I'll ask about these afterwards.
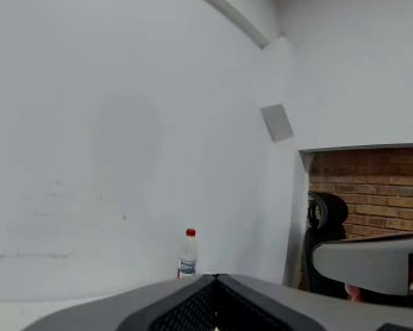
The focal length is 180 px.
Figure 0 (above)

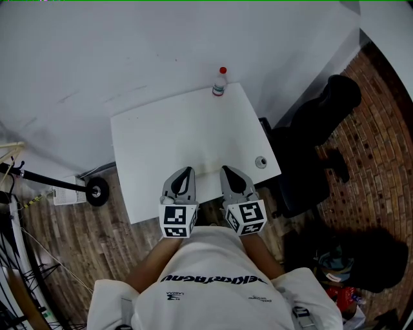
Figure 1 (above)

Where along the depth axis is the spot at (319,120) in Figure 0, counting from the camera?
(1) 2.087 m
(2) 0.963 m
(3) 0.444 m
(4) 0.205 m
2

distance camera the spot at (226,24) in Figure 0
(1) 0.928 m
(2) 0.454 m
1

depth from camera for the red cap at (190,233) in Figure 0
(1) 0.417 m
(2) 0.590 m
2

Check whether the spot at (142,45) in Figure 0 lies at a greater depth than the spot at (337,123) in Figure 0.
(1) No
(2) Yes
1

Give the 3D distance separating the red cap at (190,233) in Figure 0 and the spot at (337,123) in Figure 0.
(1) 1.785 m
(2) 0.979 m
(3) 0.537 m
2

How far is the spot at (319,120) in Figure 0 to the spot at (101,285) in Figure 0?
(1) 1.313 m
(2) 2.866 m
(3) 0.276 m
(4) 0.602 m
1

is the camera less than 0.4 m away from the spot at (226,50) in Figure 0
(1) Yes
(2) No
2

